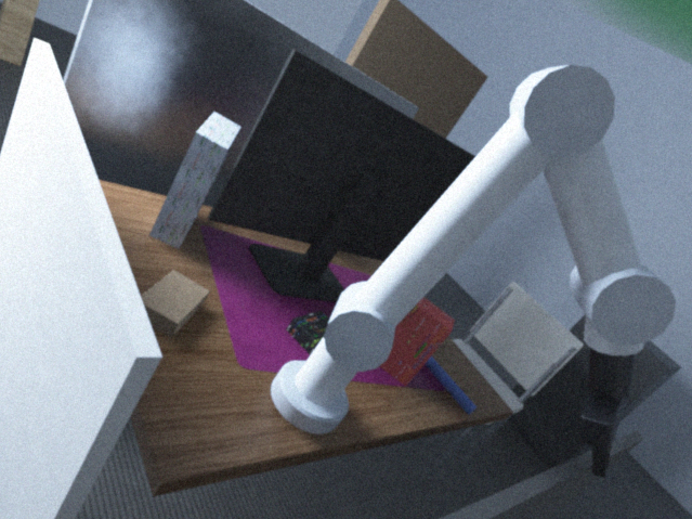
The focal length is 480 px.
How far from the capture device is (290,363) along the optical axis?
2.503 feet

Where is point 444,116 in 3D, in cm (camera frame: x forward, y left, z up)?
(224.7, -46.1, 66.3)

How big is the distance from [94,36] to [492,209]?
33.59 inches

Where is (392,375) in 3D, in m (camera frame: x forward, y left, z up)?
(0.960, -0.095, -0.235)

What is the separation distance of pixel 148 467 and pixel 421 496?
171.6cm

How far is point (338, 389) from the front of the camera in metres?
0.708

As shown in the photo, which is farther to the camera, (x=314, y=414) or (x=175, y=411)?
(x=314, y=414)

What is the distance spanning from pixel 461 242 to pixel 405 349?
395 millimetres

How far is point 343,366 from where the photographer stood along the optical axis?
0.665m

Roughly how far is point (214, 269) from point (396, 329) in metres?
0.370

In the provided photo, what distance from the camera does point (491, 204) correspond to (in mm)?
573

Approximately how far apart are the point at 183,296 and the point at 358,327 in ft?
0.995

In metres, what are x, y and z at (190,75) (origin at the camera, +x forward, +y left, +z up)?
(1.103, 0.344, 0.407)

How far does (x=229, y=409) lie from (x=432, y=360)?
529 mm

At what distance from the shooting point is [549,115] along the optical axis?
1.691 ft

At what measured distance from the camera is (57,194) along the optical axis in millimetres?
588

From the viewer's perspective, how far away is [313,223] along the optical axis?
3.324ft

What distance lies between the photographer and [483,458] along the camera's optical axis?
246.3 centimetres

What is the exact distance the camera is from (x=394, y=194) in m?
1.073
